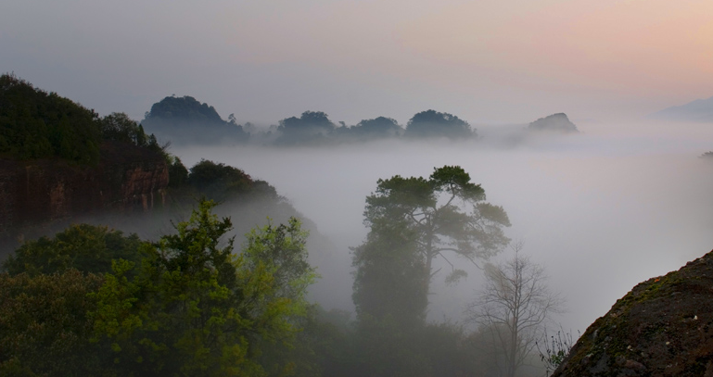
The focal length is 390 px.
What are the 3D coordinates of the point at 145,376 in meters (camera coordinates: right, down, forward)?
(-7.63, 6.81, 14.07)

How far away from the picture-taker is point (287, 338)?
20625 mm

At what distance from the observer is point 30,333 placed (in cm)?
1185

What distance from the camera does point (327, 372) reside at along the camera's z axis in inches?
953

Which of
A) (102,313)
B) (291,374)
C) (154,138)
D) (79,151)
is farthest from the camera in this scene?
(154,138)

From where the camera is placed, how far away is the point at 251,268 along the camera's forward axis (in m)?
21.9

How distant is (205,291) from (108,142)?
27.4 meters

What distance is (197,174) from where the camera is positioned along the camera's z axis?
49132 mm

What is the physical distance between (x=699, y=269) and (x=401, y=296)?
2697cm

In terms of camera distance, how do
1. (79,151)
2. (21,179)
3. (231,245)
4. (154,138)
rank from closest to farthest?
(231,245) < (21,179) < (79,151) < (154,138)

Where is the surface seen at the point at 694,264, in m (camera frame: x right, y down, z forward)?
(3.63, 0.82, 4.09)

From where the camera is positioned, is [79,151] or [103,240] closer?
[103,240]

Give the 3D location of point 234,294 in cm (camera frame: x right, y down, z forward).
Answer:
(-481, 417, 1528)

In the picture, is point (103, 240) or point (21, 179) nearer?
point (103, 240)

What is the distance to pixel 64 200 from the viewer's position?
88.0ft

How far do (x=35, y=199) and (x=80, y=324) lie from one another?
16268 mm

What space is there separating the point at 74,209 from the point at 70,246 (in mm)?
11599

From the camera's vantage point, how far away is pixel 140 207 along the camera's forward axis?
1370 inches

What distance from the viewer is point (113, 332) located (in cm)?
1182

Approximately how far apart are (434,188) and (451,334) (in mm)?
11107

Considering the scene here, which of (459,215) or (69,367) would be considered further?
(459,215)

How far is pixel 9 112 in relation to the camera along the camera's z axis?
25.1 meters

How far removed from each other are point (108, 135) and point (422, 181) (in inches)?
1188
